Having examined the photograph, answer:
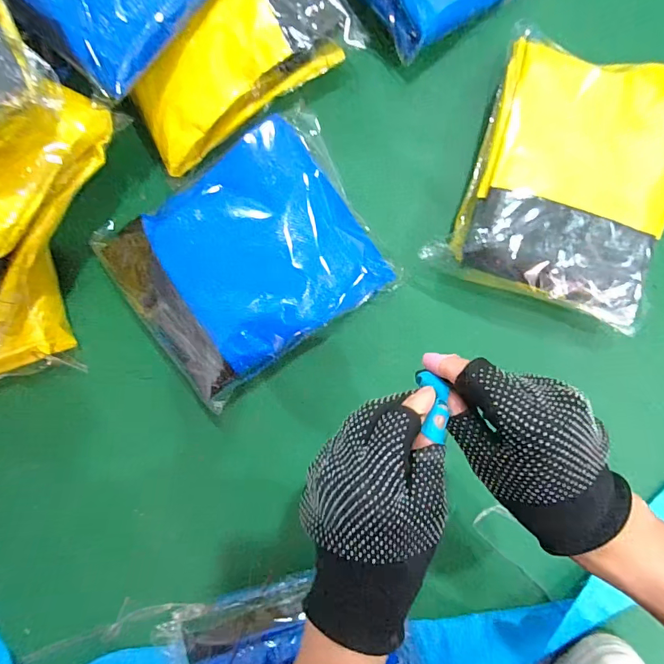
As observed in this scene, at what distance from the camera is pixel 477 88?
1.623 ft

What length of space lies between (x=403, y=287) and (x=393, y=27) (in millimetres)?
279

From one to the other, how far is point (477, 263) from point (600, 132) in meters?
0.160

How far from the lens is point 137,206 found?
504 millimetres

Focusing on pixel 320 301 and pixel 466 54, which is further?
pixel 466 54

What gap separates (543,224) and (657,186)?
11.5 cm

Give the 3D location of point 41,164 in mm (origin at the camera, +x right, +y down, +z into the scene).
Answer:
(-281, -162, 399)

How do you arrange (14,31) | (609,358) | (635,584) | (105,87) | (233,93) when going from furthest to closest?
1. (609,358)
2. (233,93)
3. (105,87)
4. (14,31)
5. (635,584)

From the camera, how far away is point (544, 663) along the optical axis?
0.460m

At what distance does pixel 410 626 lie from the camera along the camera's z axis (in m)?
0.475

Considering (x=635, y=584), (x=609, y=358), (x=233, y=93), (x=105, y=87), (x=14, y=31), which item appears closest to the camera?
(x=635, y=584)

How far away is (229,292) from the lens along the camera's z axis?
1.385ft

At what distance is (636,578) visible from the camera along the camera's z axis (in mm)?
215

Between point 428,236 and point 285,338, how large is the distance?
207 millimetres

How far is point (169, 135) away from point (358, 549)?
1.471 ft

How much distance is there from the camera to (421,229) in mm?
489

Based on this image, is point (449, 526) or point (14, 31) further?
point (449, 526)

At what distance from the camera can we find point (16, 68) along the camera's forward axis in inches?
12.60

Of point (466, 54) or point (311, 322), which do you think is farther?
point (466, 54)

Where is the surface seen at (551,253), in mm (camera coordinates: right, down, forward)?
(209, -75, 398)

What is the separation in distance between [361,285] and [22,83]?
1.089 feet

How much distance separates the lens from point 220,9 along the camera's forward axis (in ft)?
1.324

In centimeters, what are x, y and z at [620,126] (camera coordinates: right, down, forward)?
(27.0, -19.3, 39.4)
